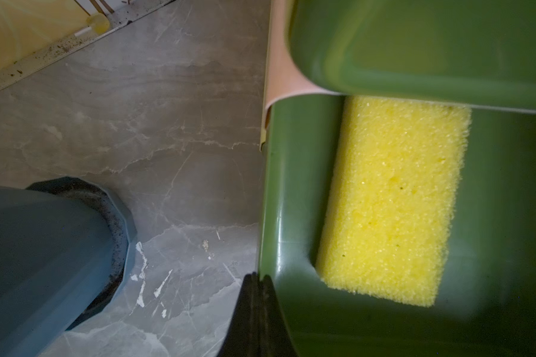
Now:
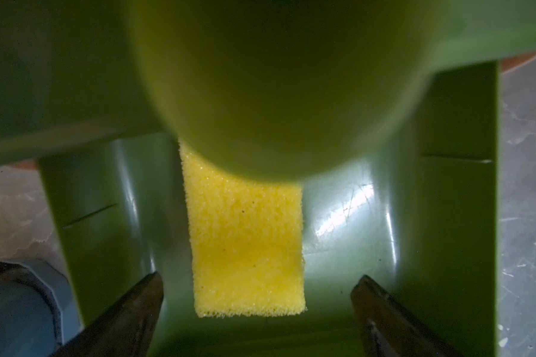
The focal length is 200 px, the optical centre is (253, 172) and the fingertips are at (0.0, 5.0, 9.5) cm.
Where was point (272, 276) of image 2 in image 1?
[411, 260]
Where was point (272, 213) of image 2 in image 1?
[426, 197]
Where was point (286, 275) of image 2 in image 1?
[425, 263]
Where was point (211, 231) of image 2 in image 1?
[367, 200]
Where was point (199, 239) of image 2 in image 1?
[354, 206]
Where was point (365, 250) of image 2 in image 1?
[476, 263]
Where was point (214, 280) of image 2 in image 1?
[357, 250]
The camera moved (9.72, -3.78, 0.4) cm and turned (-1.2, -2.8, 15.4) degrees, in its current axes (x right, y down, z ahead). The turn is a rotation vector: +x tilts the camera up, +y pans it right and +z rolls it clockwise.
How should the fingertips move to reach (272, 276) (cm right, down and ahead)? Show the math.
Match in image 1: (411, 260)
Lens distortion: small
With the camera's turn undone = (411, 260) rotated by (1.2, 2.8, -15.4) degrees = (444, 211)
Shift in x = 444 - 272 = 172 px
Pixels from centre = 444 - 253 = 191 px
Depth = (focal length * move right - pixels from centre * move ahead) / shift = (200 * 9.72 - 191 * 0.4) / 172 = (1944 - 76.4) / 172 = 1867.6 / 172 = 10.9 cm
Right of the camera ≈ 1.0 cm
Down from the camera ≈ 5.2 cm
From the fingertips = (right, down, depth) - fingertips = (1.0, 5.2, 10.9) - (0.0, 5.0, 9.5) = (1.0, 0.2, 1.4) cm
If I closed now, would that point be between the fingertips? maybe
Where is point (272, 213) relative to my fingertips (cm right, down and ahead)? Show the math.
Match in image 1: (426, 197)
Lens distortion: small
With the camera's turn undone = (426, 197) rotated by (1.2, 2.8, -15.4) degrees = (444, 144)
Shift in x = 444 - 272 = 172 px
Pixels from centre = 444 - 253 = 191 px
Depth = (focal length * move right - pixels from centre * move ahead) / shift = (200 * 9.72 - 191 * 0.4) / 172 = (1944 - 76.4) / 172 = 1867.6 / 172 = 10.9 cm
Right of the camera = (x - centre x) * depth / focal length = (272 - 253) * 10.9 / 200 = 1.0 cm
Down from the camera = (y - centre y) * depth / focal length = (213 - 172) * 10.9 / 200 = 2.2 cm
From the fingertips = (right, down, depth) - fingertips = (1.0, 2.2, 10.9) - (0.0, 5.0, 9.5) = (1.0, -2.8, 1.4) cm
If I closed now, would that point be between the fingertips? no
